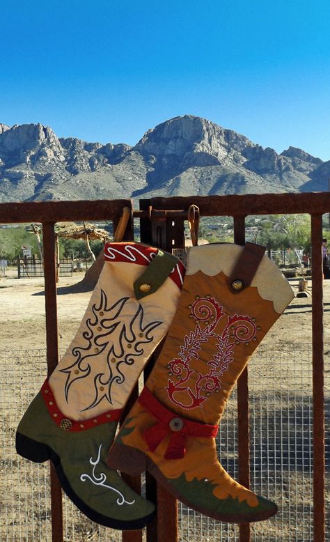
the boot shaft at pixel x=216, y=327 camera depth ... 1.19 m
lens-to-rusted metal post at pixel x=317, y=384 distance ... 1.31 m
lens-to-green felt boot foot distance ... 1.20 m
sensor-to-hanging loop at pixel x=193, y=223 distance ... 1.23 m
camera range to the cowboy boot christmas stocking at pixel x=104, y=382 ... 1.21 m
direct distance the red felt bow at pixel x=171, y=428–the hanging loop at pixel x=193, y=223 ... 0.34 m
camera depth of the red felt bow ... 1.19 m
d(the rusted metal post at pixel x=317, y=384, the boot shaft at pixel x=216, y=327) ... 0.25 m
